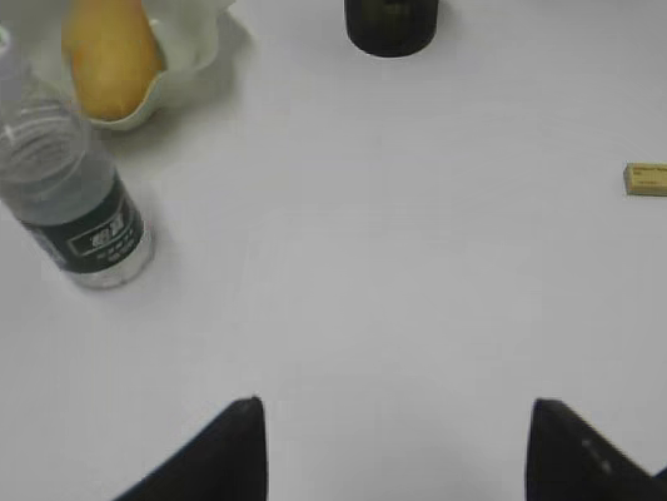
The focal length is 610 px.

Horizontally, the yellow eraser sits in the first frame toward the right.
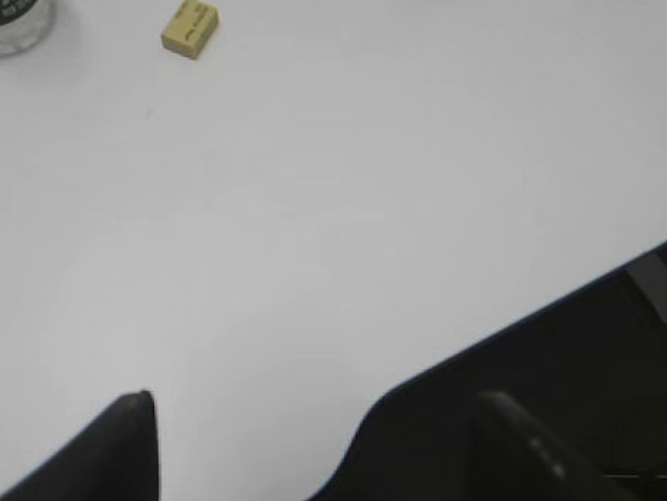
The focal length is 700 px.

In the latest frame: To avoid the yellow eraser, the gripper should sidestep right.
